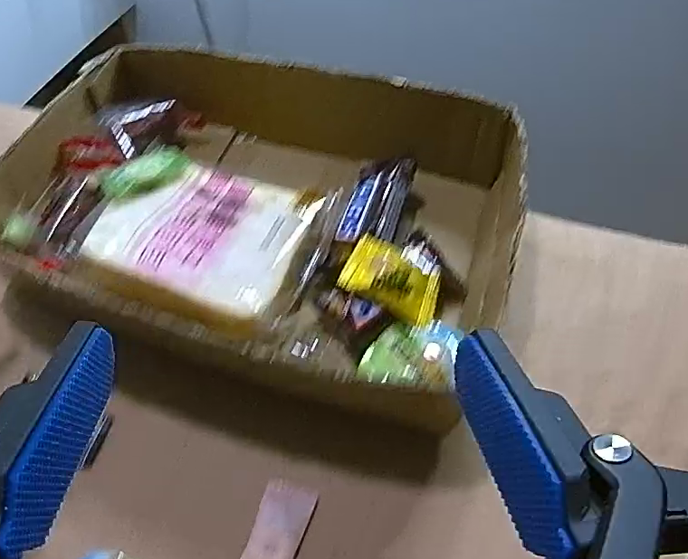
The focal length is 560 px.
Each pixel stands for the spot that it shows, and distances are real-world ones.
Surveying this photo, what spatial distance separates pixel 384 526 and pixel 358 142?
0.706 feet

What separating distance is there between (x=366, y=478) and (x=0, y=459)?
186mm

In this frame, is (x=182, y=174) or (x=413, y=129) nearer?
(x=182, y=174)

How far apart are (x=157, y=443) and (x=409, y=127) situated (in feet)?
0.706

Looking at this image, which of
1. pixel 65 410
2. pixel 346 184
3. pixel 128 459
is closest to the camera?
pixel 65 410

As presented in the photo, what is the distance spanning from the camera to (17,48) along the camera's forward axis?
1.800ft

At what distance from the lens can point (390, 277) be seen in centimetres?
25.0

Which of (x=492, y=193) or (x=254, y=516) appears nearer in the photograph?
(x=254, y=516)

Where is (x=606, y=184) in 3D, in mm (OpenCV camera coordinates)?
(385, -123, 743)

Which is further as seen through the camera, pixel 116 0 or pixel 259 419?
pixel 116 0

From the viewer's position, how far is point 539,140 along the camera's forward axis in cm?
72.3

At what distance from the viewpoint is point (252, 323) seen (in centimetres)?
24.0

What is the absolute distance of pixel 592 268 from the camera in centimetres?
29.9

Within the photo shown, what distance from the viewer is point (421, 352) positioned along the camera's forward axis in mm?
240

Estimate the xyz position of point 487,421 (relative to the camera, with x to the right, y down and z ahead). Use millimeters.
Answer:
(28, 28, 104)

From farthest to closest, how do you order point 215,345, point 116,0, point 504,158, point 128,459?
point 116,0 → point 504,158 → point 128,459 → point 215,345

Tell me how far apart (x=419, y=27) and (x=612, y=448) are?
26.07 inches

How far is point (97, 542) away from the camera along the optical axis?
210 mm

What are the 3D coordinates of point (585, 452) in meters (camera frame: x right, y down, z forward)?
(0.039, 0.029, 0.081)

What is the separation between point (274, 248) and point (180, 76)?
0.148 meters

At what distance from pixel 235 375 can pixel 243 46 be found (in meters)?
0.634

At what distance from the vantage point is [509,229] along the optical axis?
246mm

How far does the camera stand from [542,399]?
0.095 meters
